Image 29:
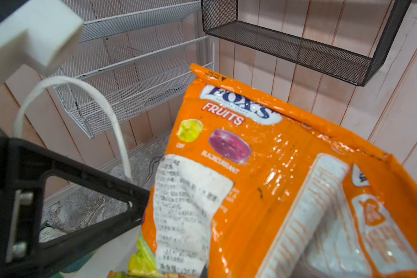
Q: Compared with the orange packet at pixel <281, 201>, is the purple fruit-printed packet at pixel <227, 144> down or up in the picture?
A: up
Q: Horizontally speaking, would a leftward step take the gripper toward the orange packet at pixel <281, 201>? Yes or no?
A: no
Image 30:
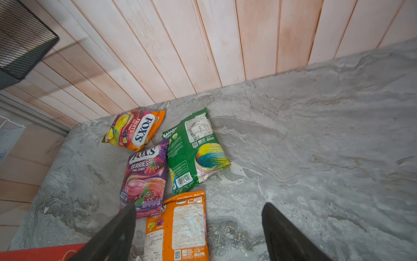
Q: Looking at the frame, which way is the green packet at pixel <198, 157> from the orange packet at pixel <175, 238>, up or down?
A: up
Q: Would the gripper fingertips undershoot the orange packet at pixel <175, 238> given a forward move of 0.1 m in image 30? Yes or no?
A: no
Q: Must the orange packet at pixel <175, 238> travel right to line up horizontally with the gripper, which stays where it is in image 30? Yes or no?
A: yes
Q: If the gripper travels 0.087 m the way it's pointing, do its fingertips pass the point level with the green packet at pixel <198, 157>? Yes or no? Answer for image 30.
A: no
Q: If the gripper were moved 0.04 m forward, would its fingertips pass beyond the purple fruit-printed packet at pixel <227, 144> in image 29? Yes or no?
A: yes
